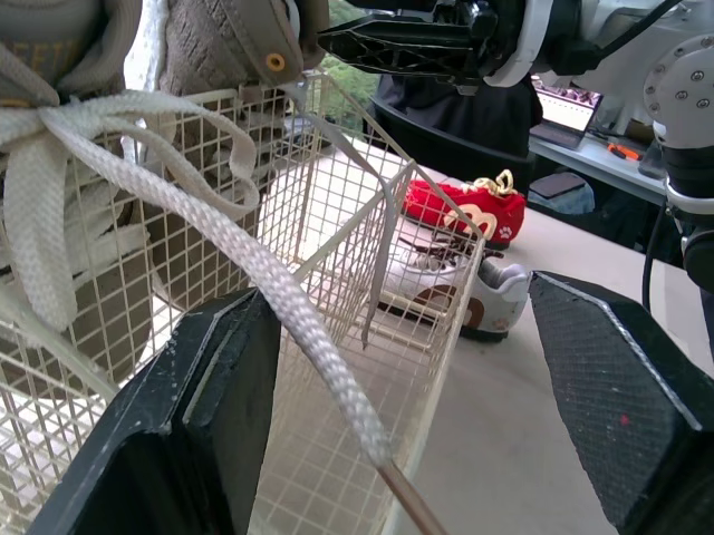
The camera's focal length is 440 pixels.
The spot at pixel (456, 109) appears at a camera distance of 0.850 m.
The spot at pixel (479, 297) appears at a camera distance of 0.368 m.
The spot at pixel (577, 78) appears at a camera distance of 0.245 m.
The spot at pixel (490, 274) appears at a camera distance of 0.393 m.
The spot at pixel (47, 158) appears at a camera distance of 0.102 m.
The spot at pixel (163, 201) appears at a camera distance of 0.087 m.
